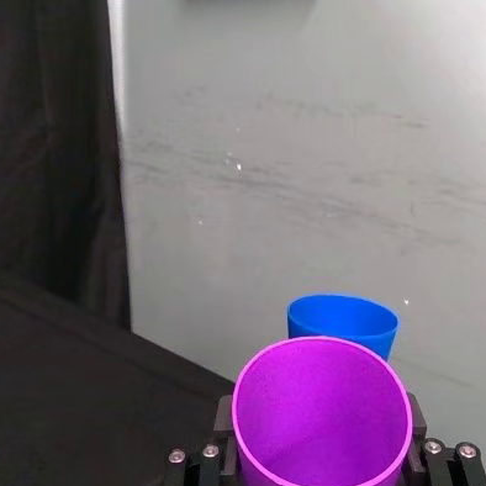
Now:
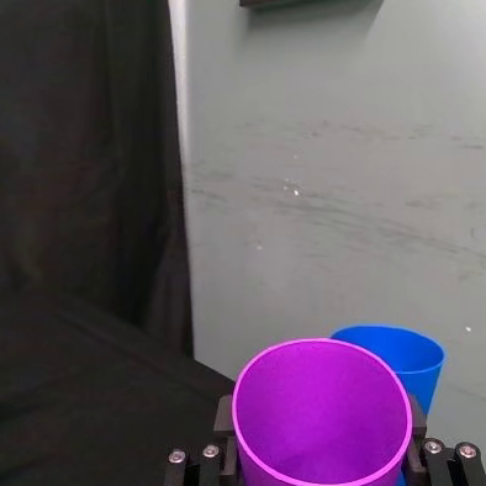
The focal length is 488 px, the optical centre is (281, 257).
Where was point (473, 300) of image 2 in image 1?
[410, 273]
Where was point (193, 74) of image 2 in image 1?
[129, 39]
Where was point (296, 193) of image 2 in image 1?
[238, 166]
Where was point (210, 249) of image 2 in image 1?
[148, 224]
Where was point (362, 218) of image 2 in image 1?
[305, 194]
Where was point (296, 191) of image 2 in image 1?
[238, 165]
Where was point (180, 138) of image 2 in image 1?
[116, 107]
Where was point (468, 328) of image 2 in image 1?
[406, 301]
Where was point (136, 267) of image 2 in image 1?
[69, 241]
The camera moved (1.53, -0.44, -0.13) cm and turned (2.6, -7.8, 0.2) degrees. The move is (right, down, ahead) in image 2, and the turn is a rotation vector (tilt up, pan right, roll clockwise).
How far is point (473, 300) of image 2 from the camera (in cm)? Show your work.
In image 1: (410, 273)
Lens distortion: small
Corrected for the turn = (410, 273) rotated by (-2.6, 7.8, -0.2) degrees = (485, 296)
Parallax in x = 485 - 473 = 12 px
Pixels from centre = 485 - 281 = 204 px
Depth = (focal length * move right - pixels from centre * move ahead) / parallax = (488 * 1.53 - 204 * (-0.13)) / 12 = (746.64 - (-26.52)) / 12 = 773.16 / 12 = 64.4 cm
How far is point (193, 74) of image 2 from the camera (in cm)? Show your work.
In image 1: (129, 39)
Lens distortion: small
Corrected for the turn = (129, 39) rotated by (-2.6, 7.8, -0.2) degrees = (201, 72)
Parallax in x = 201 - 193 = 8 px, too small to triangulate
Estimated depth ~ 97.0 cm
